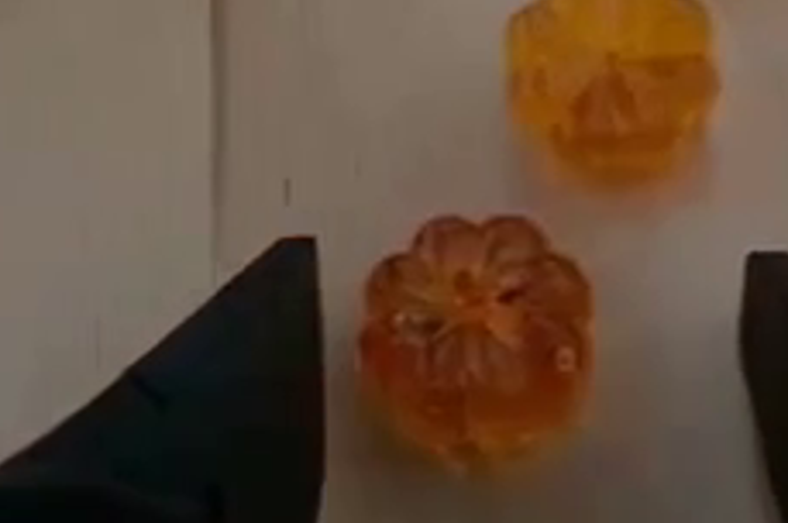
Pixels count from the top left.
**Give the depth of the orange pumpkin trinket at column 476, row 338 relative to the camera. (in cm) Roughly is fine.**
10 centimetres.

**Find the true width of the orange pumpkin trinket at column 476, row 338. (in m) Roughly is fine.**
0.02 metres.

